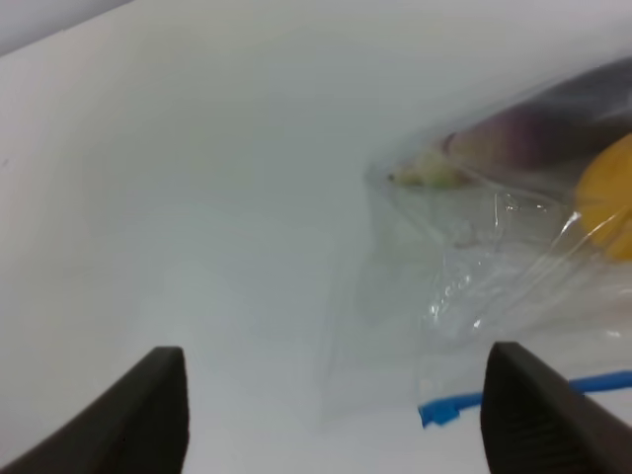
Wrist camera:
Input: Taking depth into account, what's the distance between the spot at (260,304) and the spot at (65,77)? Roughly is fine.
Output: 24 centimetres
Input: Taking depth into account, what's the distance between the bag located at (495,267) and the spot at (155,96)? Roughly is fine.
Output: 26 centimetres
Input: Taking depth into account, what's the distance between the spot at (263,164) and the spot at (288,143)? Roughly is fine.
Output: 2 centimetres
